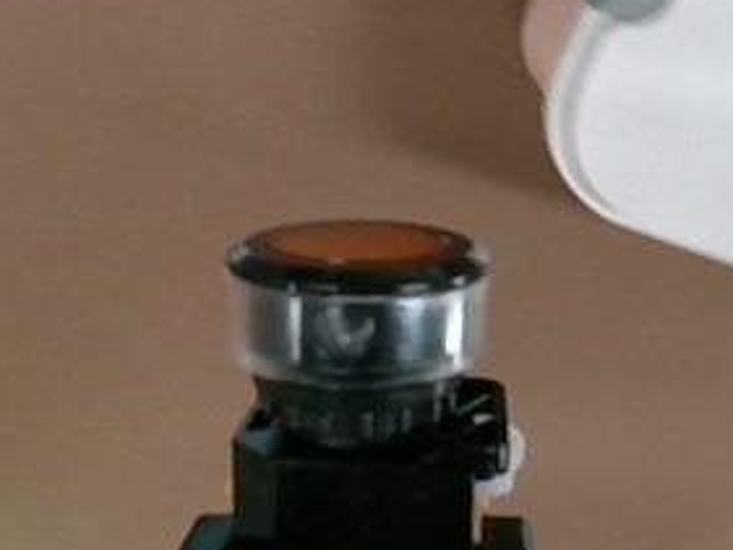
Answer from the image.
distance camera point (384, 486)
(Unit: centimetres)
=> About 13.1 centimetres
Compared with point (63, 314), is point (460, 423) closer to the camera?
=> Yes
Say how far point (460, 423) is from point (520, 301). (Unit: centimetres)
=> About 52.7 centimetres
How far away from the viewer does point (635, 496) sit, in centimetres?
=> About 75.0 centimetres
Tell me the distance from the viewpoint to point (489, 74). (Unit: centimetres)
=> About 58.3 centimetres
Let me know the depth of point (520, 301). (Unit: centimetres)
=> About 65.8 centimetres
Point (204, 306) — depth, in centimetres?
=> About 62.6 centimetres
